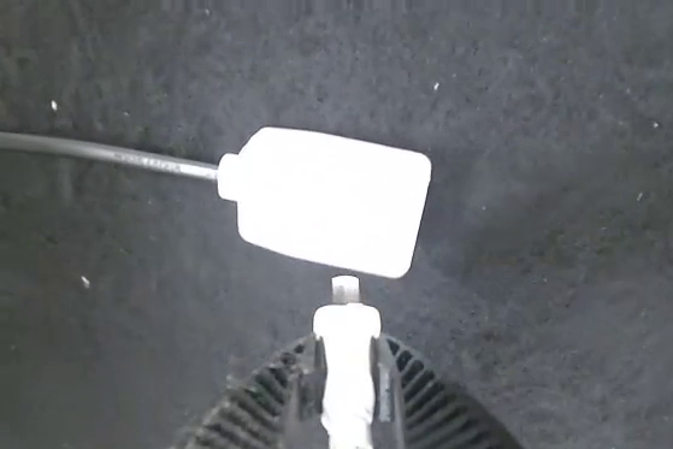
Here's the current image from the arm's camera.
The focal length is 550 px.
Prompt: Determine the length of the white socket at (329, 201). Measure in m. Roughly is fine. Just the number.
Response: 0.06

Prompt: Would a ruler show the white socket at (329, 201) as wider than 0.016 metres? Answer yes or no.
Response: yes

Prompt: Distance of the white socket at (329, 201) from the lens? Measure in m. Roughly is fine. Just the number.
Response: 0.14

Prompt: Determine the distance from the white plug at (347, 373) to the white socket at (329, 201). Measure in m. Roughly is fine. Just the number.
Response: 0.04

